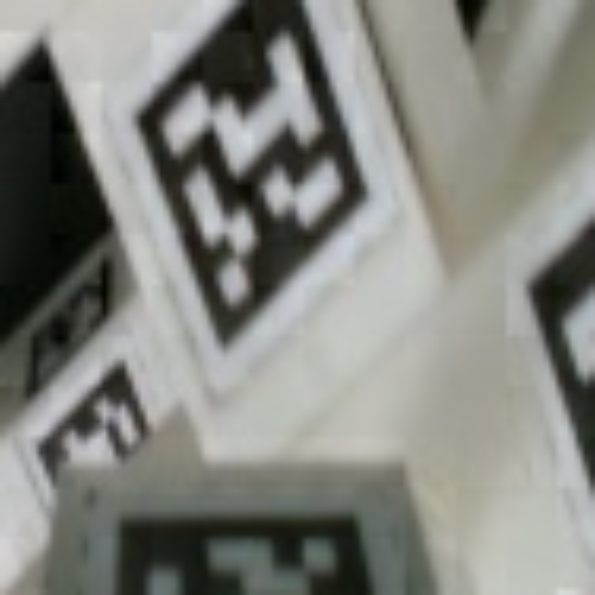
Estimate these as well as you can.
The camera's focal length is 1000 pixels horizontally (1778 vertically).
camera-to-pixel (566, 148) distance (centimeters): 12.3
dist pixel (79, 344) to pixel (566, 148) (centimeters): 10.4
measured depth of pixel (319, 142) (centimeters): 11.6
